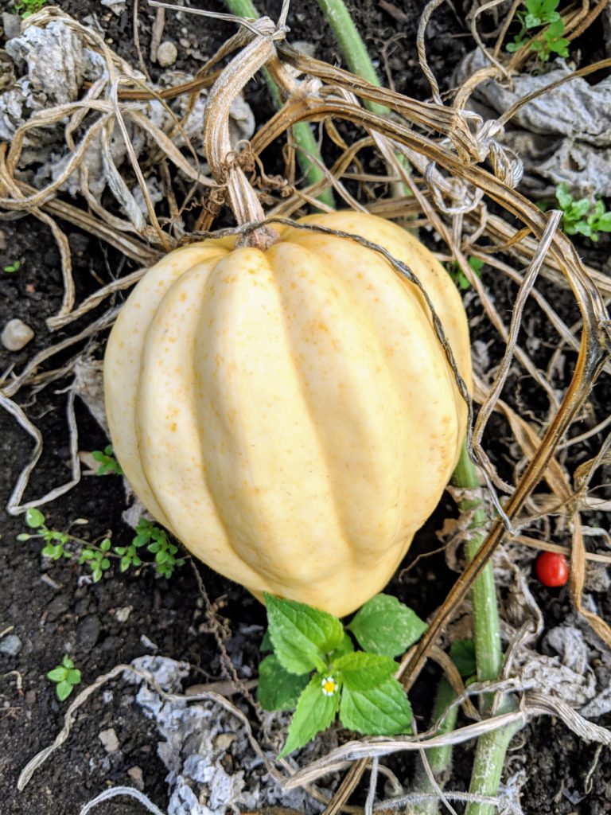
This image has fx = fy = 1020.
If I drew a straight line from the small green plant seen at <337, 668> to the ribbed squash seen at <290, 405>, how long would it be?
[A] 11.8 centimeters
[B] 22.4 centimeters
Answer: A
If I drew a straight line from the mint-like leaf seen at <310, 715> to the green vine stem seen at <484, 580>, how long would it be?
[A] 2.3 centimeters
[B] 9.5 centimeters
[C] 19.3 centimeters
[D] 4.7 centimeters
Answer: B
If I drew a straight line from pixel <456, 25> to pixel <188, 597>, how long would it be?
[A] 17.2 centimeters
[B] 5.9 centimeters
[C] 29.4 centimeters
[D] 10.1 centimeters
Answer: C
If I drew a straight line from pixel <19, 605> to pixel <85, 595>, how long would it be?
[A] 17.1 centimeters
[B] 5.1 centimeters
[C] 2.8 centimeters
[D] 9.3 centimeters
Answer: C
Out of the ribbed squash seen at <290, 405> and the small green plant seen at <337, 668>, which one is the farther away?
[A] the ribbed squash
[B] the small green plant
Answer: B
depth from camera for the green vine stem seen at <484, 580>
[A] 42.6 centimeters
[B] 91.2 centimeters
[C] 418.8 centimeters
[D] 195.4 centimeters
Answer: A
